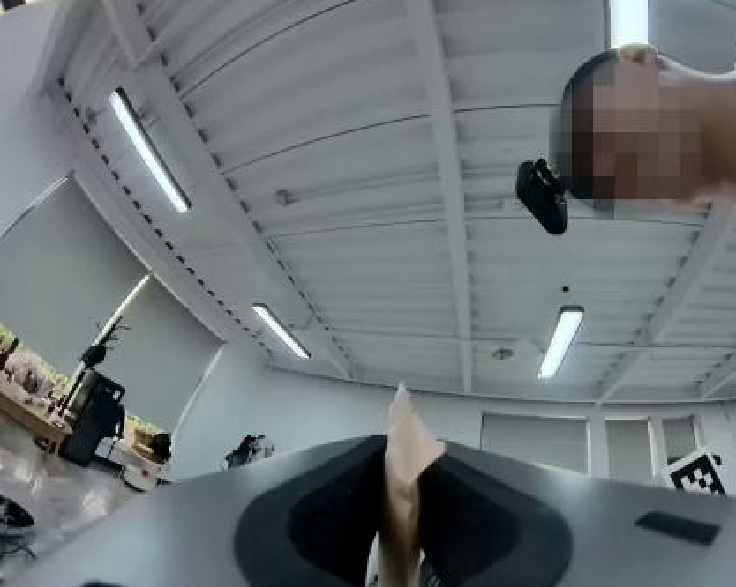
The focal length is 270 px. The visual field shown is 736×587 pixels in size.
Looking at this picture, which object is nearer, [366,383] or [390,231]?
[390,231]

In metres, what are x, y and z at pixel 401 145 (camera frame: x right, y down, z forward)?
(0.199, -0.944, 1.577)

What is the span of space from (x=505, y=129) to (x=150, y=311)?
4.57 m

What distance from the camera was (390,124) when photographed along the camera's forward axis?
149.8 cm

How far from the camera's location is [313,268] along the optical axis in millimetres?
2754

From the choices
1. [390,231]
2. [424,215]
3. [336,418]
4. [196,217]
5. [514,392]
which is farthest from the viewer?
[336,418]

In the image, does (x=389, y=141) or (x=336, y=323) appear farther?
(x=336, y=323)

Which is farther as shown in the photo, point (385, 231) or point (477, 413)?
point (477, 413)

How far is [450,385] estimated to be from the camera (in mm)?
3647

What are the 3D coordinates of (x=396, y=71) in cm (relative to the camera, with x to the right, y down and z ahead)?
(13.4, -125.3, 126.4)

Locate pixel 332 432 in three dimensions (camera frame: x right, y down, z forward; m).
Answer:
(-0.582, 2.176, 3.851)

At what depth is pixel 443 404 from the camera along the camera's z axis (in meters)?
3.68

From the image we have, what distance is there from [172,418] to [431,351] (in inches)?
160.66

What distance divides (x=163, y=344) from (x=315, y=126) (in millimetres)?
3766

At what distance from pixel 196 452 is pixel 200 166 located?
4.22 meters

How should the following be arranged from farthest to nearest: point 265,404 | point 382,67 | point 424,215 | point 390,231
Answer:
point 265,404 > point 390,231 > point 424,215 > point 382,67

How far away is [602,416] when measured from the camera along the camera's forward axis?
2730 mm

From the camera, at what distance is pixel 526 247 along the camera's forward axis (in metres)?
1.80

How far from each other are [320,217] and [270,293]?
62.25 inches

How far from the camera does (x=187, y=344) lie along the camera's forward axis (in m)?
3.86

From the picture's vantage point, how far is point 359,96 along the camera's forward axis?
1.43 metres

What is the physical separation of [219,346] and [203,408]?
109.6 centimetres

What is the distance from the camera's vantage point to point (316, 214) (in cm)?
220.9
